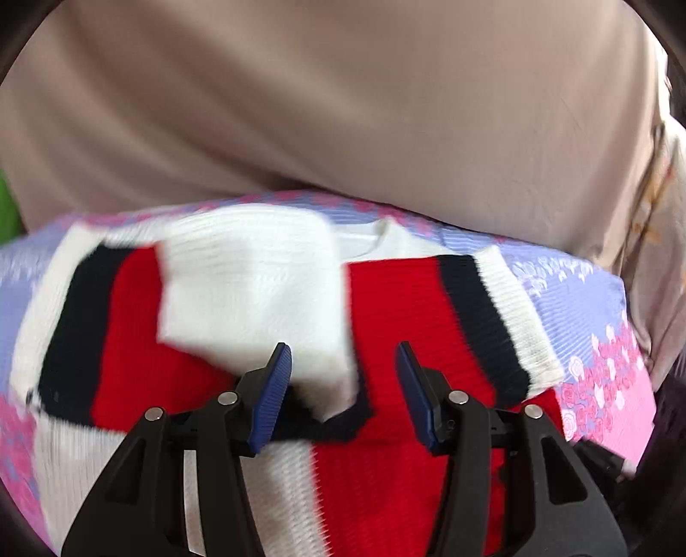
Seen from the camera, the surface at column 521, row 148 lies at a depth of 23 cm.
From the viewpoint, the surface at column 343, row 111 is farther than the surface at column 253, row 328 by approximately 6 cm.
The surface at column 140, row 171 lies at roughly 27 cm from the camera.
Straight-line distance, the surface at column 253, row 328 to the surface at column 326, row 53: 26 cm.
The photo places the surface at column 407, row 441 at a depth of 17 cm.
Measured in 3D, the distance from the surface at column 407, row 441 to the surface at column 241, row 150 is 35 cm.
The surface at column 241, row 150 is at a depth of 27 cm.
